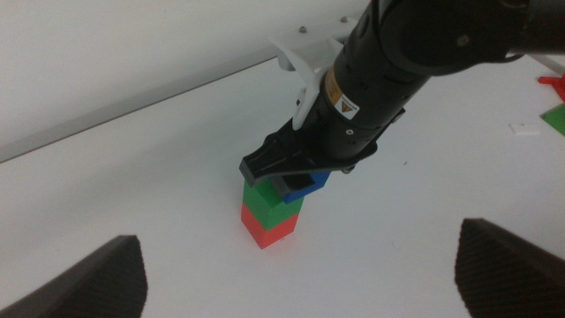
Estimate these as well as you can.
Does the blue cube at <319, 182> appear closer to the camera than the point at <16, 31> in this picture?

yes

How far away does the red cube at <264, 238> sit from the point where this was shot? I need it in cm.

Estimated at 46.5 cm.

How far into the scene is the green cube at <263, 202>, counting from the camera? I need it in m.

Estimated at 0.423 m.

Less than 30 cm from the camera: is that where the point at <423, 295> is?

no

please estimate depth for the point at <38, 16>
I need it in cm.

Maybe 48.3 cm.

